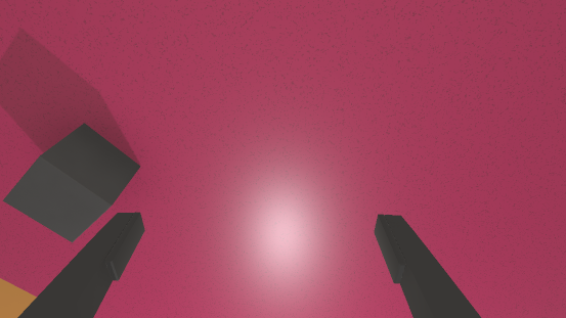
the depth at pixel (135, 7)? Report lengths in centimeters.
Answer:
approximately 19.3 centimeters
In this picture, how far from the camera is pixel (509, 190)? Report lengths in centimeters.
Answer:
approximately 26.8 centimeters
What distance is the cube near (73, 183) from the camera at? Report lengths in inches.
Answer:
approximately 7.8 inches
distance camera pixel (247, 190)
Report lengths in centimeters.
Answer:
approximately 26.5 centimeters
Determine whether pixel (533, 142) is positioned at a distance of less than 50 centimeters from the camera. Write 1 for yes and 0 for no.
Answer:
1
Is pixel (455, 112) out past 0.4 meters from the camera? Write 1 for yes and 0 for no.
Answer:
0
